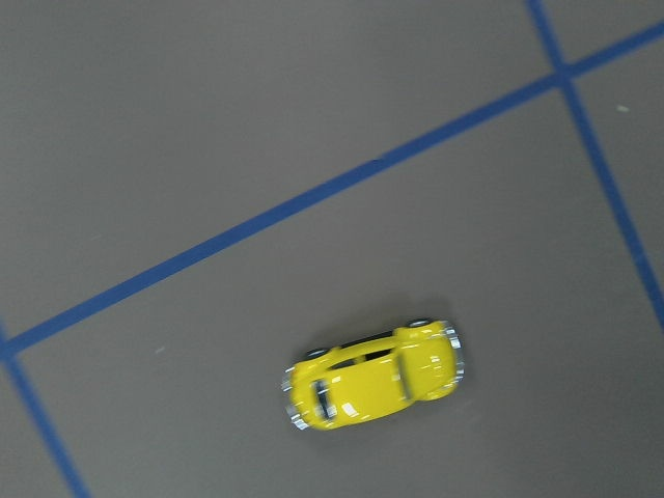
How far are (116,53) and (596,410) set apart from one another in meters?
0.397

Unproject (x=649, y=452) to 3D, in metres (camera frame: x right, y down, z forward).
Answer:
(0.223, 0.142, 0.336)

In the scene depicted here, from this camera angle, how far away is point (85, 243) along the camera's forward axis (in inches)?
12.21

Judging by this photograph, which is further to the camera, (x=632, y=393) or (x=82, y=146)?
(x=632, y=393)

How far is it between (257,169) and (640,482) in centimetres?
34.3

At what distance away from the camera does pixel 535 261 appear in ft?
1.065

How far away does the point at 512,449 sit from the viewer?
0.331m

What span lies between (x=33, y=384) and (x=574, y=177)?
38.4cm

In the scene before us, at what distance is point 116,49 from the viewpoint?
303 mm

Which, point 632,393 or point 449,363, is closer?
point 449,363

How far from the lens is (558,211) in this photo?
1.061ft

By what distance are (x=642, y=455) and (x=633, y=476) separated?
0.053ft

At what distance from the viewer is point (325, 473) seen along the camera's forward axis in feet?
1.072

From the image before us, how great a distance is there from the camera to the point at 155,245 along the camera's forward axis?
1.024 ft

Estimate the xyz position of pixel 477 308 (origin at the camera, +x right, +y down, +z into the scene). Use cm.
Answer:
(9.8, 3.9, 32.4)

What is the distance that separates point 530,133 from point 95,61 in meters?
0.284

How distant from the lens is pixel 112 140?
30.6cm

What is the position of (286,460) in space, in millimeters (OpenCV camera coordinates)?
(-31, 141, 325)

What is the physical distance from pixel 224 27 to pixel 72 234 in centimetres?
16.5

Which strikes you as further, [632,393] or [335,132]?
[632,393]

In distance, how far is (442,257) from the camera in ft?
1.054
